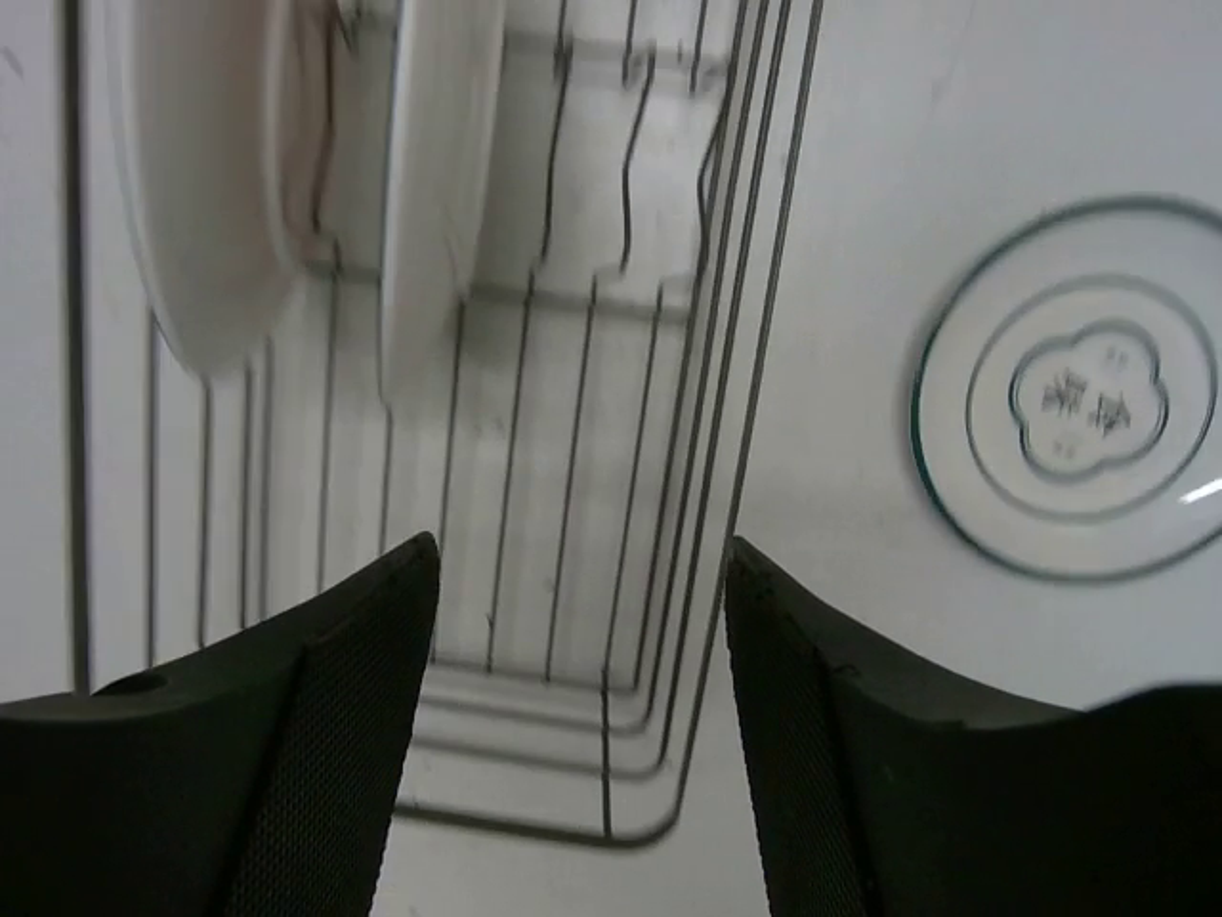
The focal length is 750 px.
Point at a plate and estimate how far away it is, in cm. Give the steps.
Location: (1066, 438)
Opposite edges: (1066, 211), (1066, 577)
Apparent size = 577 - 211 = 366 px
True size ~ 18.2 cm
Distance = focal length * true size / apparent size = 750 * 18.2 / 366 = 37.3 cm
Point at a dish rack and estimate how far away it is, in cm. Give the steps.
Location: (569, 444)
Opposite edges: (78, 407), (748, 425)
Apparent size = sqrt((748 - 78)**2 + (425 - 407)**2) = 670 px
True size ~ 34.6 cm
Distance = focal length * true size / apparent size = 750 * 34.6 / 670 = 38.7 cm
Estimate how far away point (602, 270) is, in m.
0.360
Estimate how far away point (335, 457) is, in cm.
38.5
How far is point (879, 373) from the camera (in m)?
0.365
